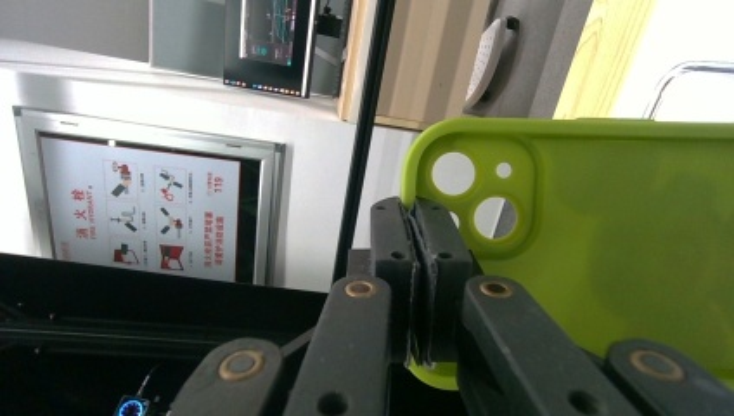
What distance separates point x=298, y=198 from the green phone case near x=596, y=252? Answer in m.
1.271 metres.
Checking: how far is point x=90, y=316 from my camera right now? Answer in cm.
112.7 centimetres.
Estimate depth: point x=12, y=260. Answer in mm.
1049 millimetres.
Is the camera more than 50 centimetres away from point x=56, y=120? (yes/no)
Yes.
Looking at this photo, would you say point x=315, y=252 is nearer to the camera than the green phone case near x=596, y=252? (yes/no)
No.
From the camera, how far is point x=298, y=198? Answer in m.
1.329 metres.
